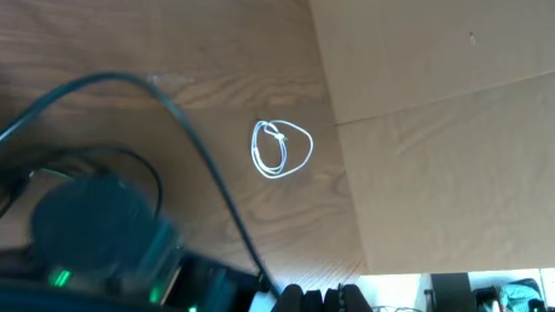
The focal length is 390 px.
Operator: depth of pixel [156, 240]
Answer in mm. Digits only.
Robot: 218
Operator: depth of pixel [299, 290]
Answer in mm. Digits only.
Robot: 86
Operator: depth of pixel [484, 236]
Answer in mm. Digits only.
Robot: 839
